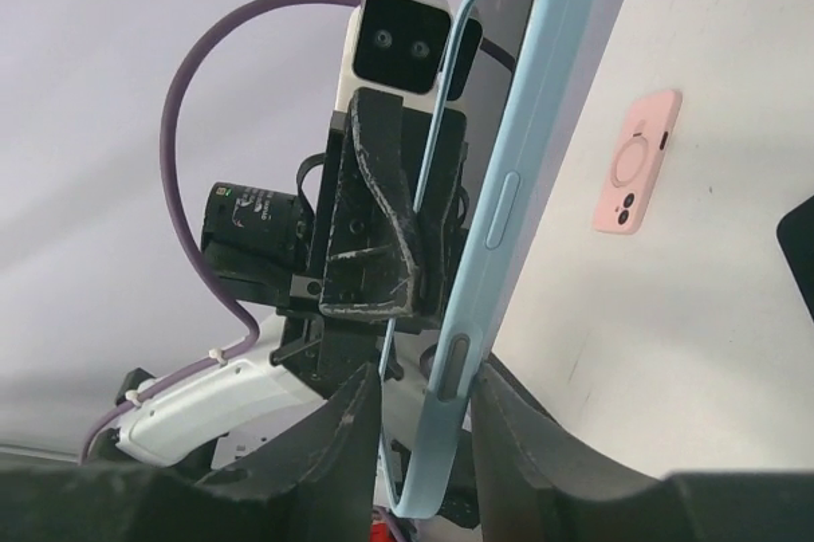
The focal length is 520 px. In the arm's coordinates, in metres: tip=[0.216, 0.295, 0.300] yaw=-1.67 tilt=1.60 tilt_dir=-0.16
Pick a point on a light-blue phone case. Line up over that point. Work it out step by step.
Light-blue phone case: at (561, 3)
Spot straight below the gripper: right of the picture
Offset right in the picture: about 0.092 m, after correcting for the viewing angle (in raw pixels, the point is left of the landing spot)
Offset up in the picture: about 0.023 m
Picture right, in the arm's axes = (cos(yaw), sin(yaw)) = (cos(-1.67), sin(-1.67)) = (-0.099, -0.995)
Picture up, in the arm's axes = (-sin(yaw), cos(yaw)) = (0.995, -0.099)
Move = offset right * picture right + offset up * picture up = 0.092 * (-0.099, -0.995) + 0.023 * (0.995, -0.099) = (0.014, -0.094) m
New position = tip + move = (0.216, 0.295) + (0.014, -0.094) = (0.230, 0.201) m
Distance to move = sqrt(0.014^2 + (-0.094)^2) = 0.095 m
Lined up before the move (within 0.02 m)? 0.095 >= 0.02, so no
